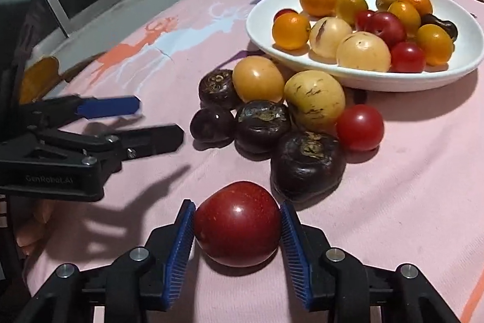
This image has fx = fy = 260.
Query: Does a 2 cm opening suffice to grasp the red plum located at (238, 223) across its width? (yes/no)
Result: No.
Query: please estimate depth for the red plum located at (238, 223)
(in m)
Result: Estimated at 0.101 m.
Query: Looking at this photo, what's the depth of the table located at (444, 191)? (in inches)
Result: 4.3 in from the camera.
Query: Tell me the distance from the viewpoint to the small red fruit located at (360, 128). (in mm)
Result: The camera is 137 mm from the small red fruit located at (360, 128).
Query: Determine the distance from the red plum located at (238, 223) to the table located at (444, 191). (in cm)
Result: The distance is about 11.9 cm.
